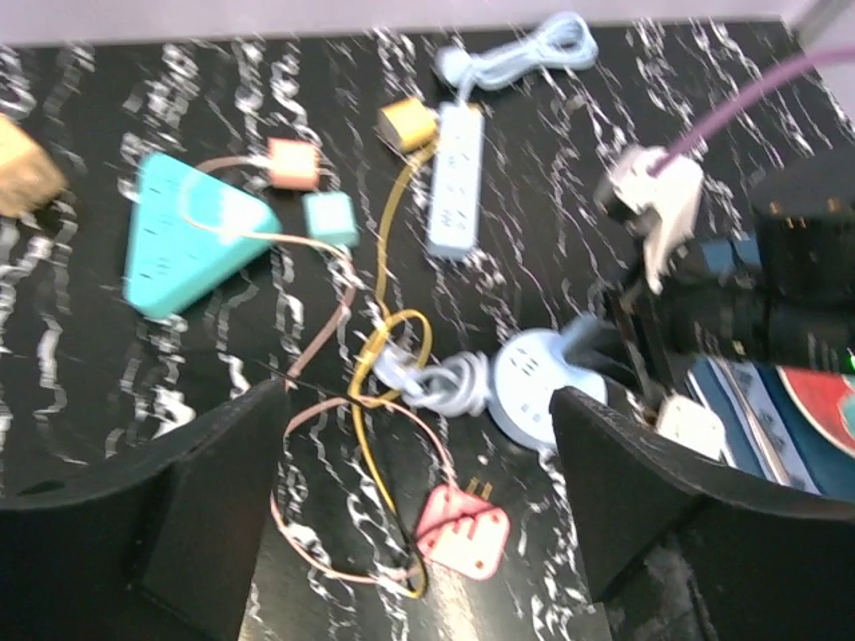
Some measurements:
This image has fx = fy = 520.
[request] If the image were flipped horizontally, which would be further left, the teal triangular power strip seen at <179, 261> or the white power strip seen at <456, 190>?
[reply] the white power strip
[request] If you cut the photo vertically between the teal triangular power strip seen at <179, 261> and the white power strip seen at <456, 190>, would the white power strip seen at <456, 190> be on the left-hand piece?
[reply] no
